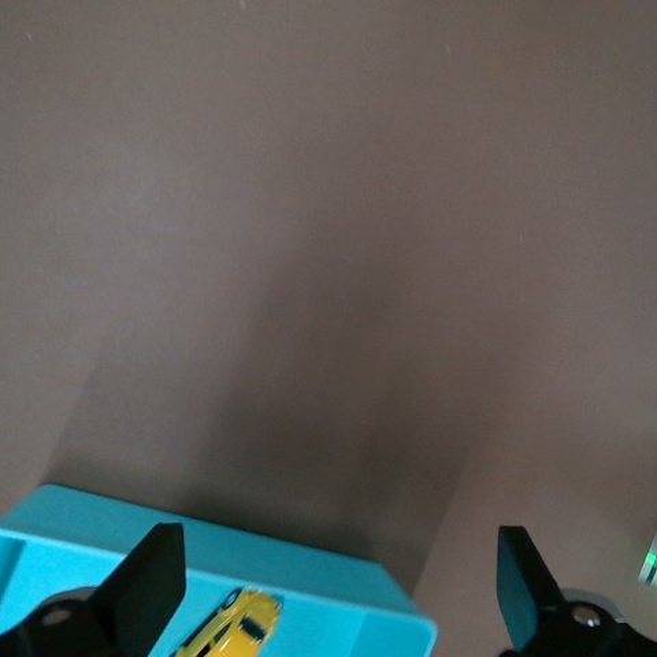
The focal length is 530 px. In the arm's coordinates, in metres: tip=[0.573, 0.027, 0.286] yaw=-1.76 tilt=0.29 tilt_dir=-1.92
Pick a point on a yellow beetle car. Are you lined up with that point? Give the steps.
Yellow beetle car: at (240, 626)
Going straight down, the gripper lands at: (265, 369)
Offset right in the image ≈ -0.032 m
Offset up in the image ≈ -0.199 m
Image right, in the arm's axes = (cos(yaw), sin(yaw)) = (cos(-1.76), sin(-1.76)) = (-0.188, -0.982)
Image up, in the arm's axes = (-sin(yaw), cos(yaw)) = (0.982, -0.188)
Move = offset right · image right + offset up · image up = -0.032 · (-0.188, -0.982) + (-0.199) · (0.982, -0.188) = (-0.189, 0.069) m
New position = tip + move = (0.573, 0.027) + (-0.189, 0.069) = (0.384, 0.096) m
Distance to move = √((-0.189)² + 0.069²) = 0.201 m
Lined up (within 0.02 m)? 0.201 ≥ 0.02, so no
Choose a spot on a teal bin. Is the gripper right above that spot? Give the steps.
Teal bin: at (66, 537)
Going straight down, the gripper lands at: (265, 369)
Offset right in the image ≈ -0.125 m
Offset up in the image ≈ -0.068 m
Image right, in the arm's axes = (cos(yaw), sin(yaw)) = (cos(-1.76), sin(-1.76)) = (-0.188, -0.982)
Image up, in the arm's axes = (-sin(yaw), cos(yaw)) = (0.982, -0.188)
Move = offset right · image right + offset up · image up = -0.125 · (-0.188, -0.982) + (-0.068) · (0.982, -0.188) = (-0.043, 0.136) m
New position = tip + move = (0.573, 0.027) + (-0.043, 0.136) = (0.530, 0.163) m
Distance to move = √((-0.043)² + 0.136²) = 0.143 m
Lined up (within 0.02 m)? 0.143 ≥ 0.02, so no
